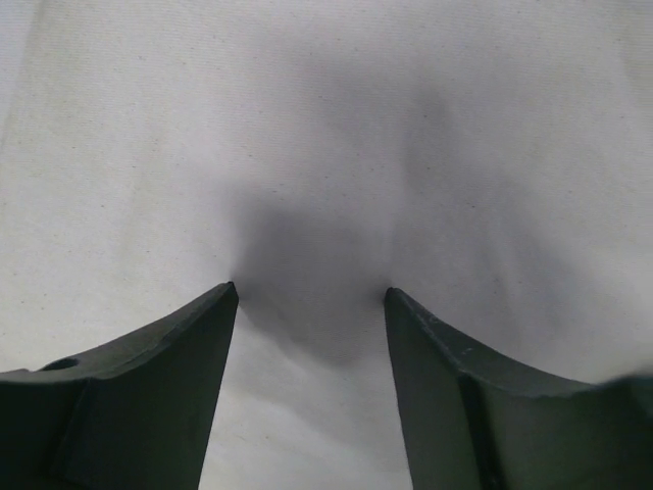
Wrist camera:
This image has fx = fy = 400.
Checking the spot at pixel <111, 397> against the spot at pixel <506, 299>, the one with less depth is the spot at pixel <111, 397>.
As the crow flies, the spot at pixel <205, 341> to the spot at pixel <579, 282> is 5in.
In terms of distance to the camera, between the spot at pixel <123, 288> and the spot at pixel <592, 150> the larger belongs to the spot at pixel <123, 288>.
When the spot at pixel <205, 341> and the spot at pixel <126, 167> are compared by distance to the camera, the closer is the spot at pixel <205, 341>.
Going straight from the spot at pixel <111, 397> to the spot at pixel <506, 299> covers 5in.
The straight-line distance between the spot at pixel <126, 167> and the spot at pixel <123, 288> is 2in.
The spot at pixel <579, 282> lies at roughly 5in from the camera.
